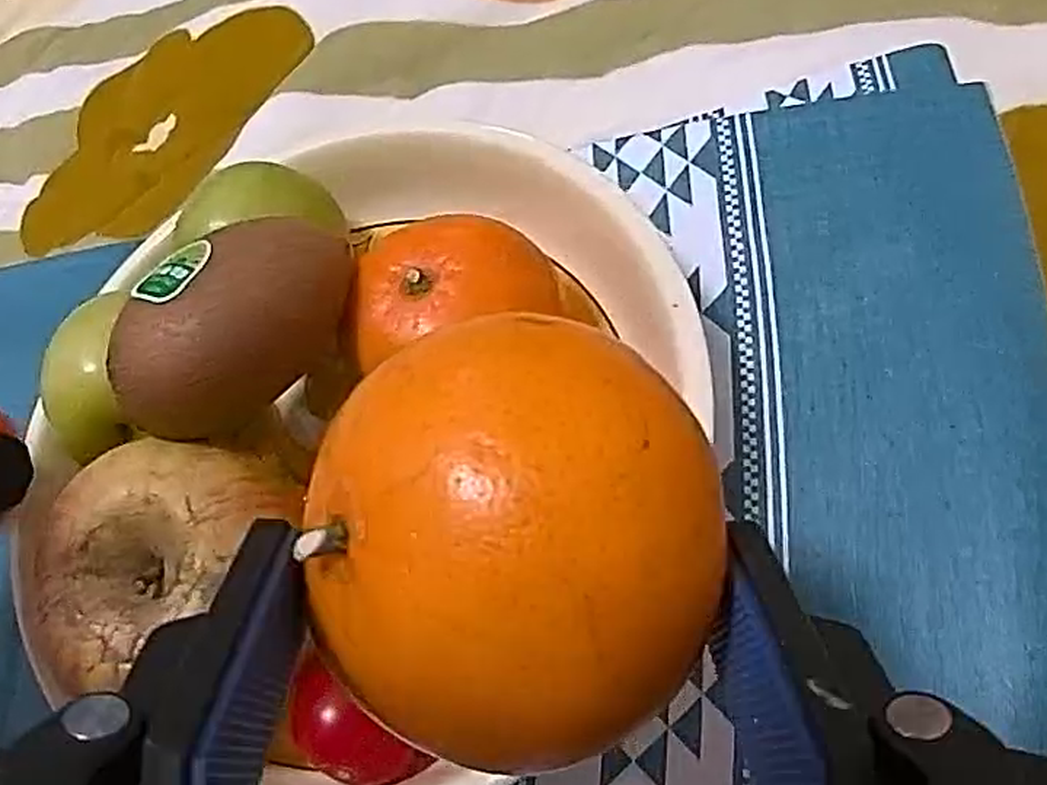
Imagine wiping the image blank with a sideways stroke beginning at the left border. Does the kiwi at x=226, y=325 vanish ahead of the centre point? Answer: Yes
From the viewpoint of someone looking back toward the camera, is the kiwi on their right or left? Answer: Right
